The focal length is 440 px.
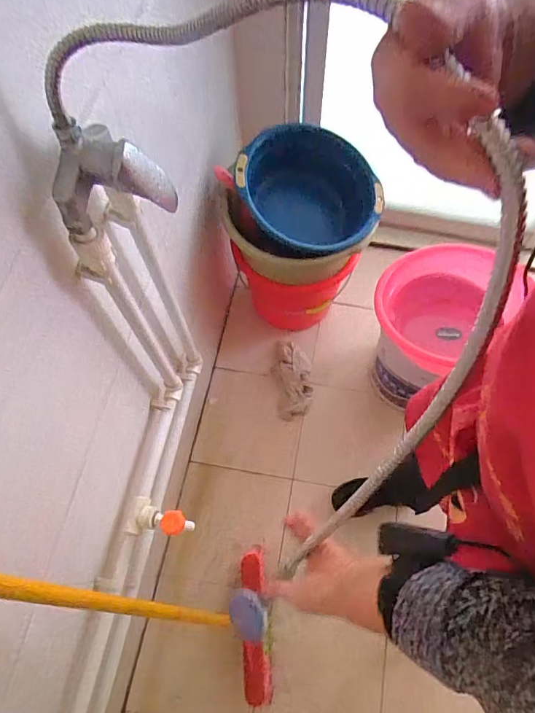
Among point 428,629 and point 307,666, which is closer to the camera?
point 428,629

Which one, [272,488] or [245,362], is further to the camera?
[245,362]

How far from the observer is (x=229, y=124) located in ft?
4.400

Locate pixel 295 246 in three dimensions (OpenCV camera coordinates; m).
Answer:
(0.067, -0.254, 1.044)

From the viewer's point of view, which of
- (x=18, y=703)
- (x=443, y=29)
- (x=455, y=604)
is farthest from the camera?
(x=18, y=703)

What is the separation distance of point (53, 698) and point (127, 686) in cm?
16.2

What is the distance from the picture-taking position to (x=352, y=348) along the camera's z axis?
1431 millimetres

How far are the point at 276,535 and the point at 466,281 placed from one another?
85.1 cm

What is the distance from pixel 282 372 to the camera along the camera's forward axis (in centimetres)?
138.4

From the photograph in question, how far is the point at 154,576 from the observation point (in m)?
1.132

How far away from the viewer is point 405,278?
113.2 centimetres

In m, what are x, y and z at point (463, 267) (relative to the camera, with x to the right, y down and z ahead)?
(0.504, -0.225, 1.121)

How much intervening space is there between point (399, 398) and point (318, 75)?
2.667 ft

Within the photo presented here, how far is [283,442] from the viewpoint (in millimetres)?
1316

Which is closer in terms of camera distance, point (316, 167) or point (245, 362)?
point (316, 167)

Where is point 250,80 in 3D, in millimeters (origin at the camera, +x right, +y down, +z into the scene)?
(-39, -670, 1125)

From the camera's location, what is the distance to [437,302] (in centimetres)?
117.1

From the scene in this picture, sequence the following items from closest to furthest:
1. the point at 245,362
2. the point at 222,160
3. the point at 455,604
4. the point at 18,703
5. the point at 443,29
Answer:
1. the point at 443,29
2. the point at 455,604
3. the point at 18,703
4. the point at 245,362
5. the point at 222,160

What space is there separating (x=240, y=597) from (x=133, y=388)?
0.418 m

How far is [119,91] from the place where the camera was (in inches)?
48.79

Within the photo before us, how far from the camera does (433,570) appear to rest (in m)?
0.369

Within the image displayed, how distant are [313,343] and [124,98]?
2.832ft

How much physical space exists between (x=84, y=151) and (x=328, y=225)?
2.617 ft
